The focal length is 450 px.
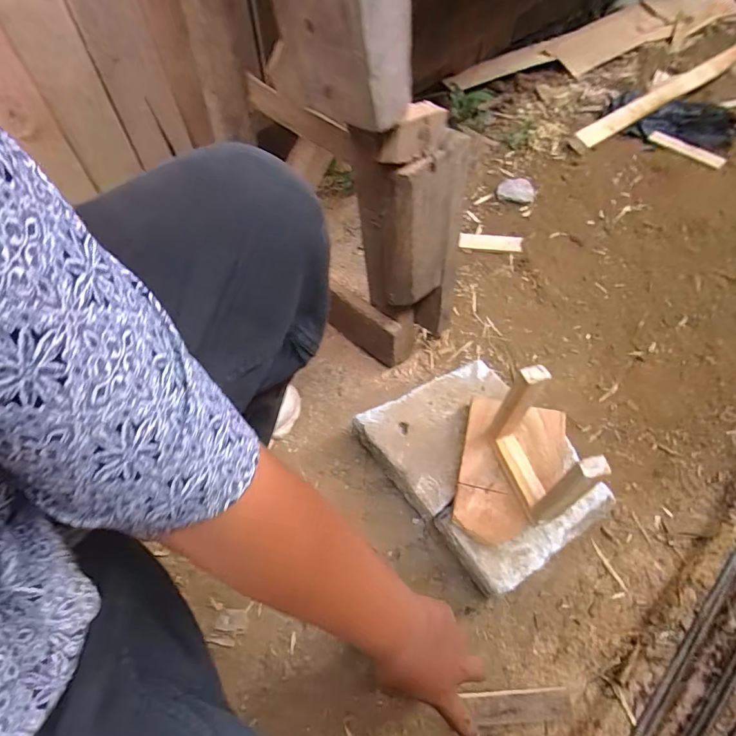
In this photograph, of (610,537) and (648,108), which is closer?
(610,537)

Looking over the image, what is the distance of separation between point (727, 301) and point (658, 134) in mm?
496

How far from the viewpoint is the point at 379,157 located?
435 millimetres

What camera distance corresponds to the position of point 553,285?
0.868 meters

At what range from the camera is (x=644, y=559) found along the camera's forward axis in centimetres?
59.7

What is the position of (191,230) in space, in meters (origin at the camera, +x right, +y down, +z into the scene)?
(-0.137, -0.107, 0.348)

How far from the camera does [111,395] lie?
183 millimetres

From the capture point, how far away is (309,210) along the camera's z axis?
0.344 m

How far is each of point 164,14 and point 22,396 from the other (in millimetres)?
734

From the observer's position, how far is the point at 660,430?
692 millimetres

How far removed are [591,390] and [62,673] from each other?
2.432 ft

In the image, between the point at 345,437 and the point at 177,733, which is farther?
the point at 345,437

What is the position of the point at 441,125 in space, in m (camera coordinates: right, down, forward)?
(0.076, -0.250, 0.463)

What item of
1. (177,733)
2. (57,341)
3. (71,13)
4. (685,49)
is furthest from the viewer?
(685,49)

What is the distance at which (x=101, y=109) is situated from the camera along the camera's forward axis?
676 mm

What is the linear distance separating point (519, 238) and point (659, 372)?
0.366 m

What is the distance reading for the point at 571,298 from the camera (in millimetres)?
848

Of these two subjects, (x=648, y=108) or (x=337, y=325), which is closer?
(x=337, y=325)

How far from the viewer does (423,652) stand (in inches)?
14.16

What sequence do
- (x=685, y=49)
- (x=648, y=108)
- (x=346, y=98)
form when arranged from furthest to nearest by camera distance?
(x=685, y=49) → (x=648, y=108) → (x=346, y=98)

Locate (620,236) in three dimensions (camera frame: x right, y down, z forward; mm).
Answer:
(524, -273, 930)

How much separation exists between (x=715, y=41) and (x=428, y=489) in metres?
1.998

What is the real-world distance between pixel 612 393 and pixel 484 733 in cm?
51.1
